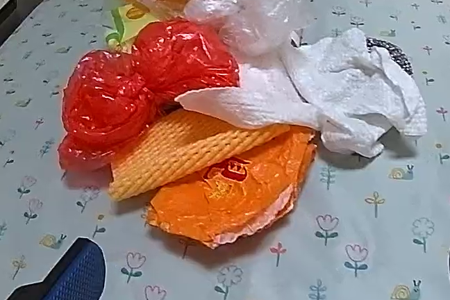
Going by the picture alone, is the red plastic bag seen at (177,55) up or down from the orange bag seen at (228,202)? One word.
up

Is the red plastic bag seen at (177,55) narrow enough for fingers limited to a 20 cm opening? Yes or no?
yes

